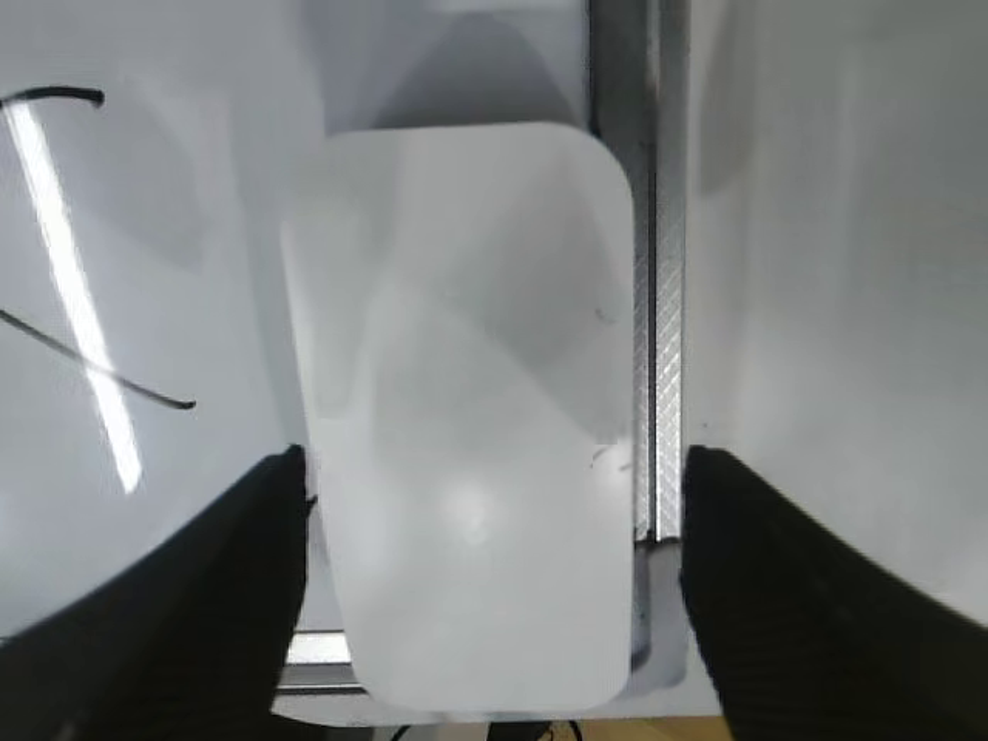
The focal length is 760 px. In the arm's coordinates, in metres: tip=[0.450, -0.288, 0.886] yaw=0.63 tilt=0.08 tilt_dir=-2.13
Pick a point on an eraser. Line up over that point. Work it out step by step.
Eraser: at (470, 419)
Spot straight below the gripper: (495, 436)
Error right in the picture ~ -0.004 m
Error up in the picture ~ 0.003 m
Picture right, in the arm's axes = (cos(yaw), sin(yaw)) = (cos(0.63), sin(0.63)) = (0.808, 0.589)
Picture up, in the arm's axes = (-sin(yaw), cos(yaw)) = (-0.589, 0.808)
Move = error right * picture right + error up * picture up = -0.004 * (0.808, 0.589) + 0.003 * (-0.589, 0.808) = (-0.005, 0.000) m
New position = tip + move = (0.450, -0.288) + (-0.005, 0.000) = (0.445, -0.288) m
Distance to move = sqrt((-0.005)**2 + 0.000**2) = 0.005 m
Lined up before moving (within 0.02 m)? 0.005 < 0.02, so yes
